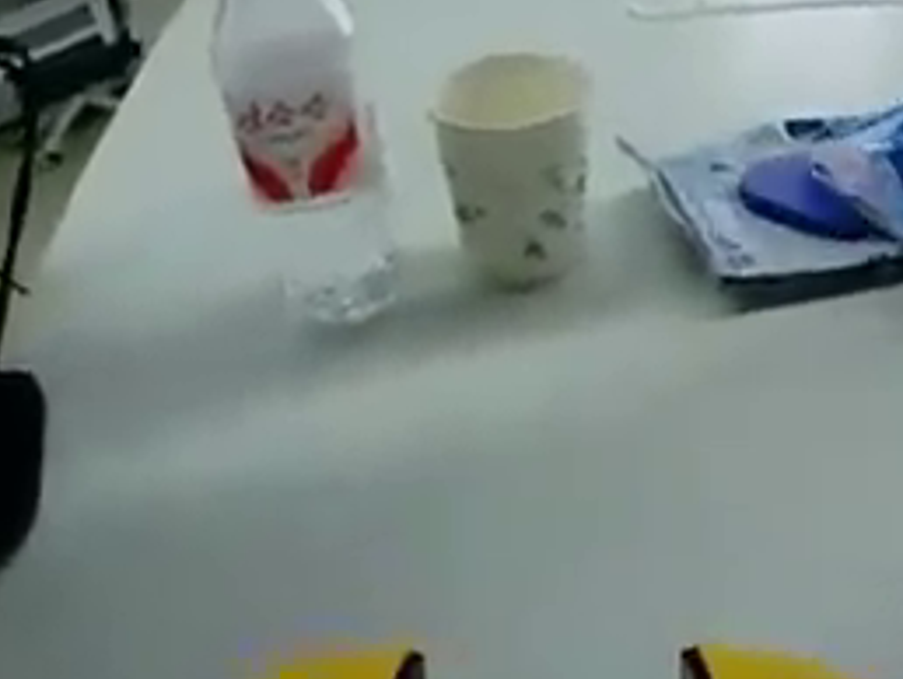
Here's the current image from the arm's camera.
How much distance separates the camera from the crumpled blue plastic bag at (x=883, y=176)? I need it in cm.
About 28.7 cm.
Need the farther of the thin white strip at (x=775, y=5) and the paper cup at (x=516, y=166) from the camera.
The thin white strip.
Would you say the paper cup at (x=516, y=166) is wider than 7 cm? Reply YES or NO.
NO.
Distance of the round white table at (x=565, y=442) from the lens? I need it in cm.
About 24.9 cm.
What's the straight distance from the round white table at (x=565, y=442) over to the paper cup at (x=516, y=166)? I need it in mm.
About 100 mm.
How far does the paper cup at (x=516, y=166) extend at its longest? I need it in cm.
About 9.8 cm.
